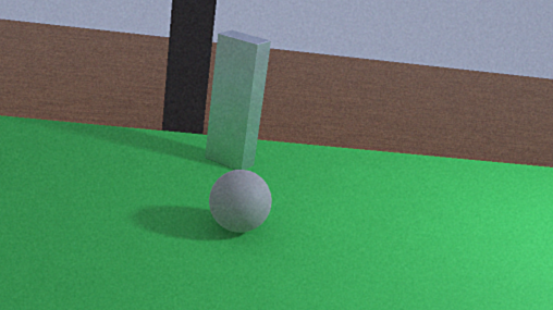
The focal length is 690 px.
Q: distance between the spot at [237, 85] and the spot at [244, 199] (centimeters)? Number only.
19.8

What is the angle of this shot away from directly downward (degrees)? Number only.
67

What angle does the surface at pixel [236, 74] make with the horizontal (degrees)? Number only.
90

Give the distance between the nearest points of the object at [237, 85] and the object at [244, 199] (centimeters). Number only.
11.5

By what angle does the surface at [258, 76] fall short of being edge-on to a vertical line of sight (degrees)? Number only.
1

